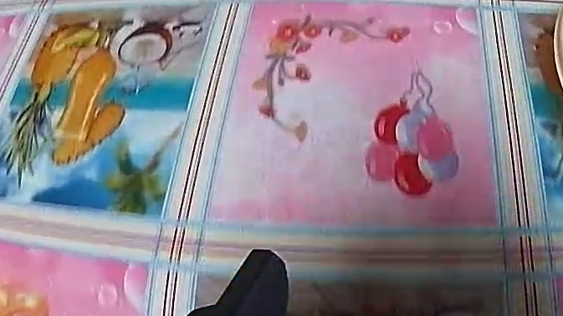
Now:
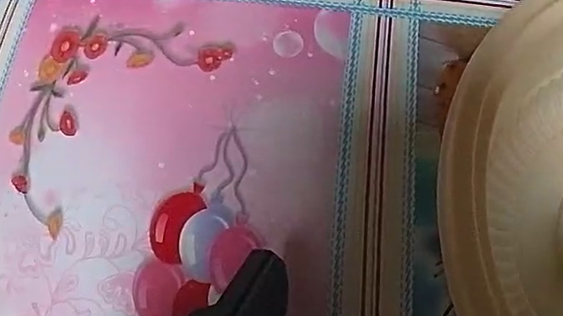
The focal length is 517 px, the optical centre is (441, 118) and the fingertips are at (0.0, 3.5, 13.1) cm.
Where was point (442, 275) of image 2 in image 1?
[556, 141]
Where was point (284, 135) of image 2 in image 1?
[450, 73]
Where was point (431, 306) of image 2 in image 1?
[552, 158]
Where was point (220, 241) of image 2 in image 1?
[422, 129]
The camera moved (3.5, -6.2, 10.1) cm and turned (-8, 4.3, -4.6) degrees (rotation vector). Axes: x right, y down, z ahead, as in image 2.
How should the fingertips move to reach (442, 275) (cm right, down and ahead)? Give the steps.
Same point in image 1: (556, 141)
Lens distortion: small
With the camera's turn undone = (556, 141) rotated by (8, -4.3, 4.6) degrees = (517, 76)
Shift in y = 76 - 275 = -199 px
Pixels from centre = 76 - 118 = -42 px
Depth = (focal length * move down - pixels from centre * move ahead) / shift = (517 * (-6.2) - (-42) * 10.1) / (-199) = (-3205.4 - (-424.2)) / (-199) = -2781.2 / (-199) = 14.0 cm
Right of the camera ≈ 0.0 cm
Down from the camera ≈ 4.4 cm
Offset = (right, down, depth) - fingertips = (0.0, 4.4, 14.0) - (0.0, 3.5, 13.1) = (0.0, 0.9, 0.9) cm
Between the fingers? maybe
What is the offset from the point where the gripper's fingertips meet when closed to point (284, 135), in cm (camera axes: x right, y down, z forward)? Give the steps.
Same point in image 1: (450, 73)
Lens distortion: small
With the camera's turn undone = (450, 73) rotated by (8, -4.3, 4.6) degrees = (418, -2)
Shift in y = -2 - 135 = -137 px
Pixels from centre = -2 - 118 = -120 px
Depth = (focal length * move down - pixels from centre * move ahead) / shift = (517 * (-6.2) - (-120) * 10.1) / (-137) = (-3205.4 - (-1212)) / (-137) = -1993.4 / (-137) = 14.6 cm
Right of the camera ≈ -4.6 cm
Down from the camera ≈ 0.5 cm
Offset = (right, down, depth) - fingertips = (-4.6, 0.5, 14.6) - (0.0, 3.5, 13.1) = (-4.6, -3.0, 1.5) cm
Between the fingers? no
